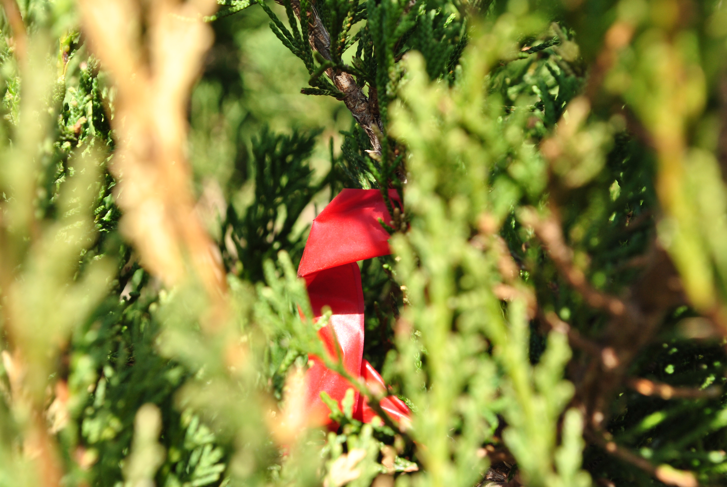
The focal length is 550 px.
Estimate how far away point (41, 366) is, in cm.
18.8
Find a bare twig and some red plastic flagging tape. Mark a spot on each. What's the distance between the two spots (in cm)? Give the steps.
Bare twig: at (566, 262), depth ≈ 20.3 cm
Red plastic flagging tape: at (344, 296), depth ≈ 27.3 cm
Difference in the image plane ≈ 8.7 cm
Depth difference = 27.3 - 20.3 = 7.0 cm
Total distance = √(difference in the image plane² + depth difference²) = √(8.7² + 7.0²) = 11.2 cm
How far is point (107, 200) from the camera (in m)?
0.292
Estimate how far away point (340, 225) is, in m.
0.261
